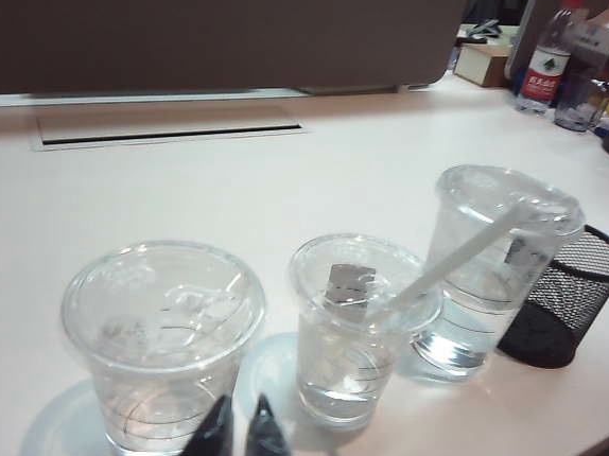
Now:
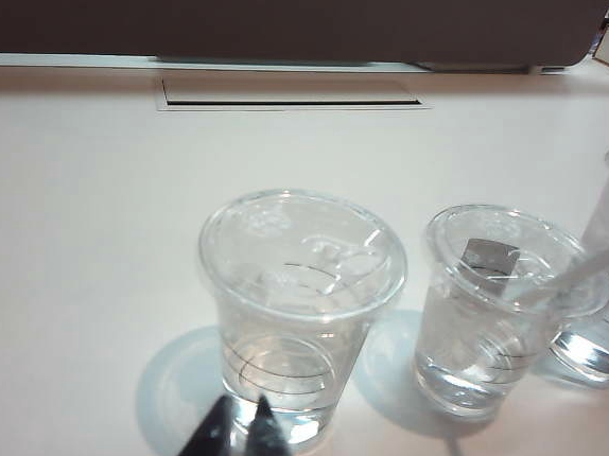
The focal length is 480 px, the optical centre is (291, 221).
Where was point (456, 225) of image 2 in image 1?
[315, 257]
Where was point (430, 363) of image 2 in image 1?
[308, 382]
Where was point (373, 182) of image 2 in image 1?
[258, 210]
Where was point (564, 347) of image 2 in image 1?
[426, 349]
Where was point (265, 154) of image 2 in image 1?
[150, 190]
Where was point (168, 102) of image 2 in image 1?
[43, 142]
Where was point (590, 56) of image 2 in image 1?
[450, 72]
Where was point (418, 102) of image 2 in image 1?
[299, 126]
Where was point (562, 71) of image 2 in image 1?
[427, 88]
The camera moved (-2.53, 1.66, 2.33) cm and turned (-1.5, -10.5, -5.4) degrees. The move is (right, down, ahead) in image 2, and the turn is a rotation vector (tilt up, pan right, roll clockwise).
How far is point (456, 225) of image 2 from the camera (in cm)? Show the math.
Match in image 1: (315, 257)
Lens distortion: small
Without the rotation = (315, 257) rotated by (1.5, 10.5, 5.4) degrees = (402, 252)
Parallax in x = 402 - 456 = -54 px
Pixels from centre = 402 - 291 = 111 px
Depth = (focal length * move right - pixels from centre * move ahead) / parallax = (480 * (-2.53) - 111 * 2.33) / (-54) = (-1214.4 - 258.63) / (-54) = -1473.03 / (-54) = 27.3 cm
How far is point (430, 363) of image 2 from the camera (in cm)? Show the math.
Match in image 1: (308, 382)
Lens distortion: small
Without the rotation = (308, 382) rotated by (1.5, 10.5, 5.4) degrees = (382, 376)
Parallax in x = 382 - 430 = -48 px
Pixels from centre = 382 - 291 = 91 px
Depth = (focal length * move right - pixels from centre * move ahead) / parallax = (480 * (-2.53) - 91 * 2.33) / (-48) = (-1214.4 - 212.03) / (-48) = -1426.43 / (-48) = 29.7 cm
